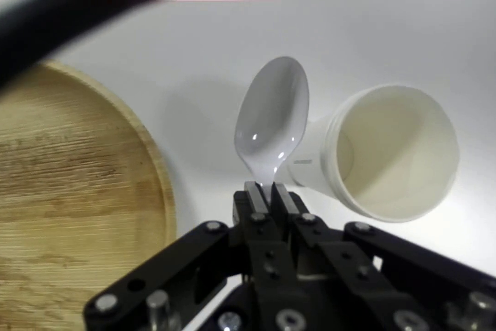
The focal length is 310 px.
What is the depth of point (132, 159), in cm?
24.8
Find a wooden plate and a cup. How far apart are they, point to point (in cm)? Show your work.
Wooden plate: at (52, 207), depth ~ 24.6 cm
Cup: at (396, 151), depth ~ 23.4 cm
Gap across the image ~ 26.5 cm
Depth gap = 24.6 - 23.4 = 1.2 cm
Distance = sqrt(gap across the image**2 + depth gap**2) = sqrt(26.5**2 + 1.2**2) = 26.5 cm
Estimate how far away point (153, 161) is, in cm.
23.0
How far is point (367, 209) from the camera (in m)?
0.18
